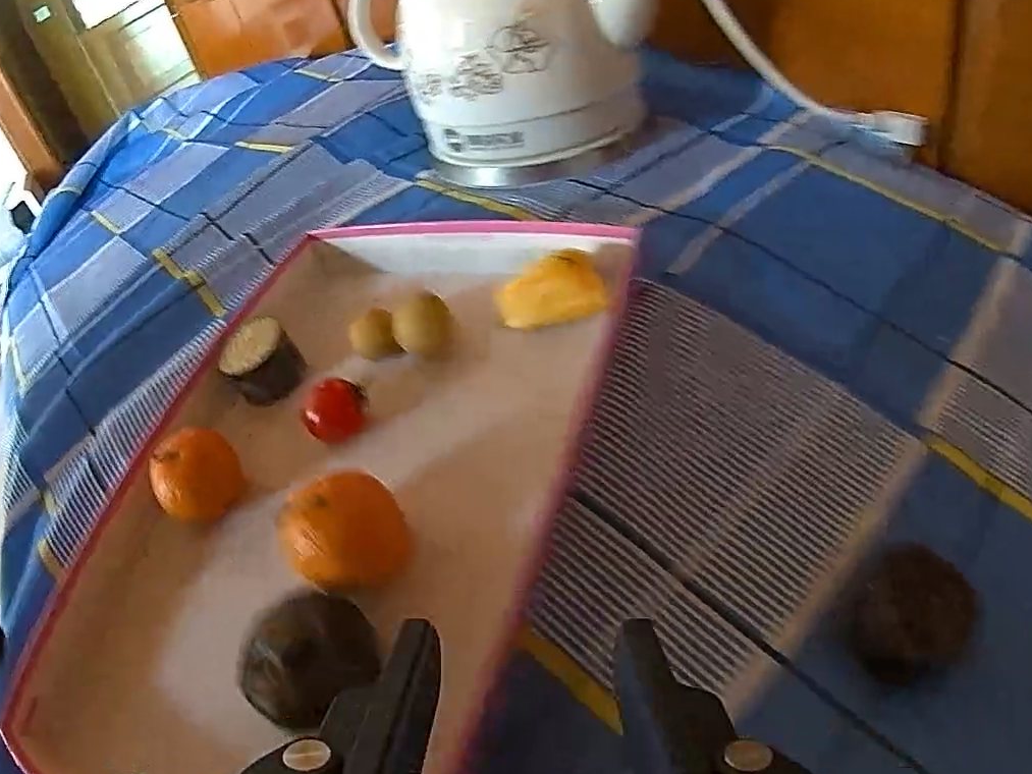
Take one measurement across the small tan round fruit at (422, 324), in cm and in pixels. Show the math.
Physical size ~ 2.9 cm
Edges: (422, 292), (422, 356)
Size in the image = 356 - 292 = 64 px
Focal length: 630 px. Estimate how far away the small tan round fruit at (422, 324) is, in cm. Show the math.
Distance from the camera = focal length * physical size / size in the image = 630 * 2.9 / 64 = 28.5 cm
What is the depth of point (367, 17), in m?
0.36
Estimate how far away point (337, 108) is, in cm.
54.7
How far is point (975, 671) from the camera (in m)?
0.16
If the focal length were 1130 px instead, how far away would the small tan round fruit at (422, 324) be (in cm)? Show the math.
Distance from the camera = focal length * physical size / size in the image = 1130 * 2.9 / 64 = 51.2 cm
